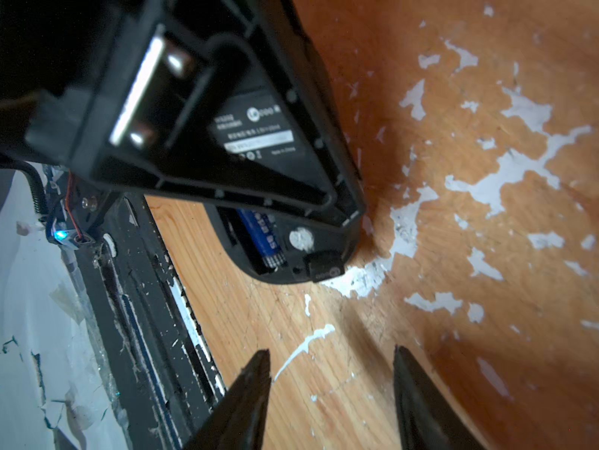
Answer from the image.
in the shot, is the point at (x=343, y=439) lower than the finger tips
yes
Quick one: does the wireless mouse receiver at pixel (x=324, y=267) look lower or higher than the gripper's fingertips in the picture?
higher
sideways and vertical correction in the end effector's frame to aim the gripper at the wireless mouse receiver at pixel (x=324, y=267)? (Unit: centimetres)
left 0.4 / up 2.5
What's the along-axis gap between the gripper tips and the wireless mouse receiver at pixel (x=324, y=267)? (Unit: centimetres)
2.2
